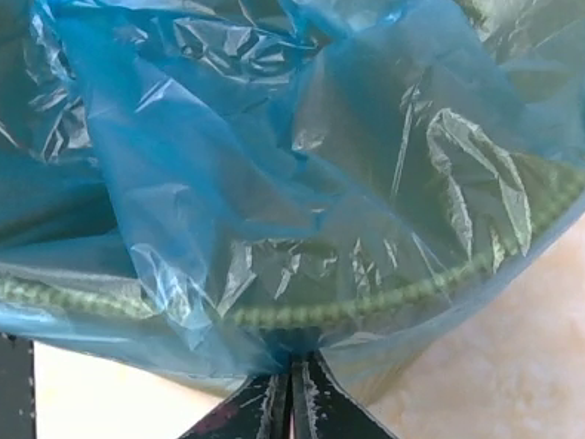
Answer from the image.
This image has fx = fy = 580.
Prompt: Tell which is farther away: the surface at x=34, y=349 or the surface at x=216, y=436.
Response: The surface at x=34, y=349.

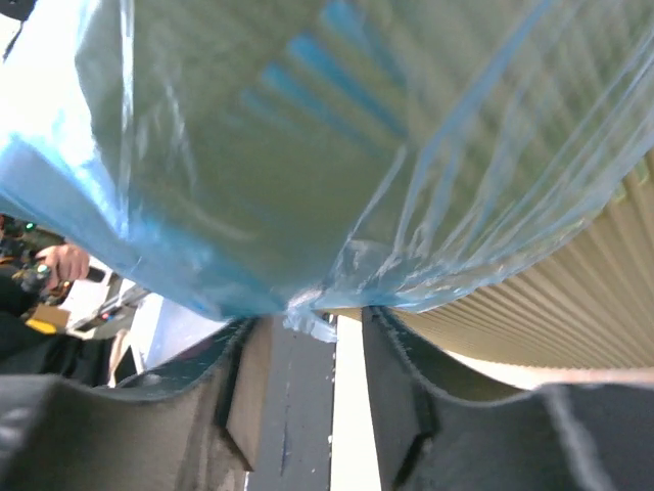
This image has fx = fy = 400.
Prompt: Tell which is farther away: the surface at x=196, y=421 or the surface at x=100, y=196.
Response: The surface at x=100, y=196.

